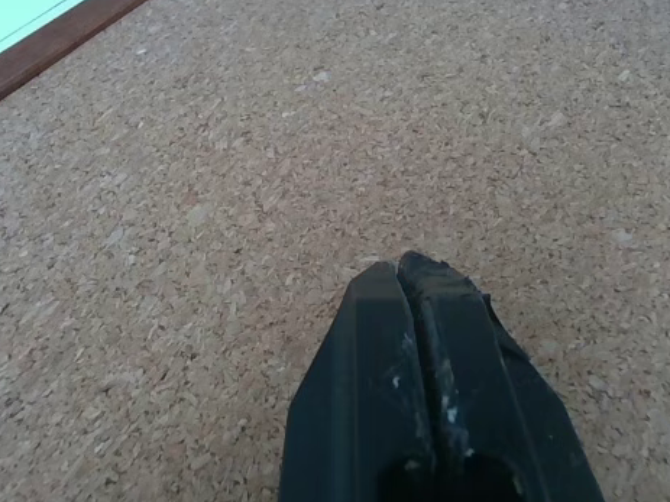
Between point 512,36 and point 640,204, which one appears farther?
point 512,36

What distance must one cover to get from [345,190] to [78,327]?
2.37 inches

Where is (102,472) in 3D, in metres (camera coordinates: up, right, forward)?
(-0.036, -0.038, 0.094)

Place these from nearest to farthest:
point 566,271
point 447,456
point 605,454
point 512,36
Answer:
point 447,456 → point 605,454 → point 566,271 → point 512,36

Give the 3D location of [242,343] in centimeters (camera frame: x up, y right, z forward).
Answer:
(-1.7, -1.7, 10.5)

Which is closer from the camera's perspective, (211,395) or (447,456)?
(447,456)

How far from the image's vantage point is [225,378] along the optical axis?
10.1cm

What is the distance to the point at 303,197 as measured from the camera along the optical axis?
12.5 centimetres

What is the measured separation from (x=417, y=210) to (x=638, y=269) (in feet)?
0.144

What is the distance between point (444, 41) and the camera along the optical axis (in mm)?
154

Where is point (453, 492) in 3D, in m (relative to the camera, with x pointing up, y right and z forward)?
(-0.026, 0.013, 0.061)

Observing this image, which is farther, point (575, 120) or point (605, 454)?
point (575, 120)

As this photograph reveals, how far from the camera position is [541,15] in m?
0.157

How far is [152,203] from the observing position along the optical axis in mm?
129

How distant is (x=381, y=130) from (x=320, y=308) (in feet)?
0.165

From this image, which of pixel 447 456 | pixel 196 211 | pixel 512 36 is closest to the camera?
pixel 447 456

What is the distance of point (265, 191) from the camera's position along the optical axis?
0.417 feet

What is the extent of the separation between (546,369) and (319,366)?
0.136 feet

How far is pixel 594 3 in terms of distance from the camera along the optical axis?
158 mm

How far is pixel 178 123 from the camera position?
0.478ft

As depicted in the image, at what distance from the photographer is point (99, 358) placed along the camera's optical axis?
0.107m

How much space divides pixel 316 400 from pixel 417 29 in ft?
0.406

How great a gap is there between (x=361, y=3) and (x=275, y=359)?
11.9 centimetres
